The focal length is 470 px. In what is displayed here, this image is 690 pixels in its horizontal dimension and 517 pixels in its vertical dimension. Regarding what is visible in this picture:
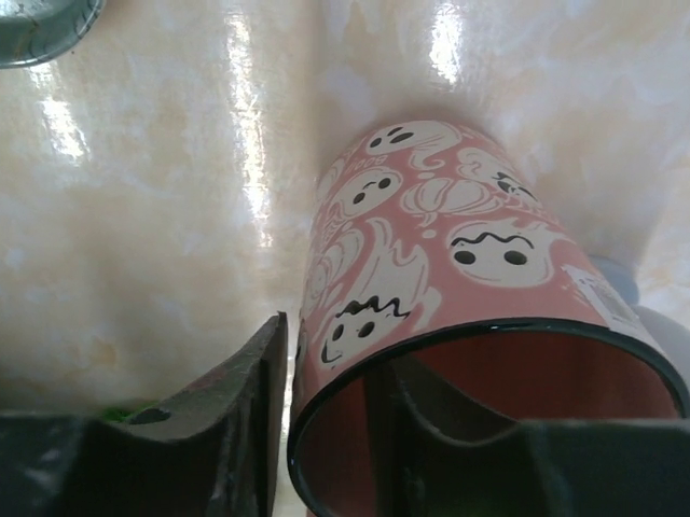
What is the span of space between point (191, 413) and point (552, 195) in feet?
0.571

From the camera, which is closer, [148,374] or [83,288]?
[83,288]

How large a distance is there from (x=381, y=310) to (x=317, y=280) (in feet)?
0.113

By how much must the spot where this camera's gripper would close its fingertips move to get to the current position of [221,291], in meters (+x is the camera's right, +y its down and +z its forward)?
(-0.053, -0.006, 0.074)

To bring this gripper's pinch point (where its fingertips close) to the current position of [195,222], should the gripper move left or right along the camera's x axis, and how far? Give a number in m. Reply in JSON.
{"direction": "left", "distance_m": 0.059}

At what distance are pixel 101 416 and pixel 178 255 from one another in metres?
0.127

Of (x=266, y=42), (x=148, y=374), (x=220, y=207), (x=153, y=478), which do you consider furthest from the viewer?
(x=148, y=374)

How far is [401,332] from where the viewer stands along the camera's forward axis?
0.084 meters

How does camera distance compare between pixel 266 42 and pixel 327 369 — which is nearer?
pixel 327 369

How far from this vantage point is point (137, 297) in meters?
0.224

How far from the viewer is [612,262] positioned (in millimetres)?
216

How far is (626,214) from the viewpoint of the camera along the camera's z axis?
202 millimetres

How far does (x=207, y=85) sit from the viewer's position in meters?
0.170

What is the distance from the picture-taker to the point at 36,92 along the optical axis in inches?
6.69

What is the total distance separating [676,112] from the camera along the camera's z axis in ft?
0.583

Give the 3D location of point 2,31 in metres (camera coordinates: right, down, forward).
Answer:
(-0.115, -0.076, 0.154)

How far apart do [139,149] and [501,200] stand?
0.141 meters

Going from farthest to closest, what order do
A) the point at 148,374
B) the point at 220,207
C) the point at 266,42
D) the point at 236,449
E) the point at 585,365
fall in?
the point at 148,374 > the point at 220,207 > the point at 266,42 > the point at 585,365 > the point at 236,449

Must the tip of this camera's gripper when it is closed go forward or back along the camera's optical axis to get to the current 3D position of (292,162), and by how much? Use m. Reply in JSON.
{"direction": "forward", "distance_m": 0.038}

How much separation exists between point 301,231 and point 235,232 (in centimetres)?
2.9

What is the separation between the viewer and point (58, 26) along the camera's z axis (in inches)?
5.96

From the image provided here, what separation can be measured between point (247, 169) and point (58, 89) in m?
0.074

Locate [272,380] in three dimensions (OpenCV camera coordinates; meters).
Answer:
(-0.017, 0.028, 0.108)

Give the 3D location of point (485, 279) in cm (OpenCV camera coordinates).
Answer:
(2.7, 0.4, 8.8)

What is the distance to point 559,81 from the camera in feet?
0.560

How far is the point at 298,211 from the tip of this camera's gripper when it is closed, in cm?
6.7

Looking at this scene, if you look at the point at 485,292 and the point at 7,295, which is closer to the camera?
the point at 485,292
